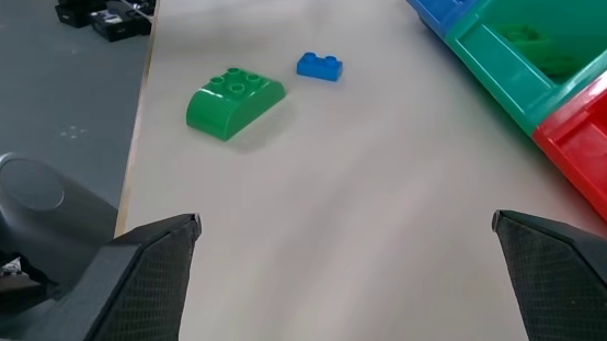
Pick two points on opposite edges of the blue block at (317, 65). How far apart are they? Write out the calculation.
Actual size ≈ 3.1 cm
Endpoints: (298, 62), (340, 70)
Size in pixels = sqrt((340 - 298)^2 + (70 - 62)^2) = 43 px
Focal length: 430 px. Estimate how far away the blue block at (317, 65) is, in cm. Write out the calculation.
Distance = focal length * actual size / size in pixels = 430 * 3.1 / 43 = 31.0 cm
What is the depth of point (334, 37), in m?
0.367
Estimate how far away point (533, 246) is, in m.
0.086
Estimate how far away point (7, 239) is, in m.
0.349
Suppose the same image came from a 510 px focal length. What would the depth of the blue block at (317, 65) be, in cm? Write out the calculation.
Distance = focal length * actual size / size in pixels = 510 * 3.1 / 43 = 36.8 cm
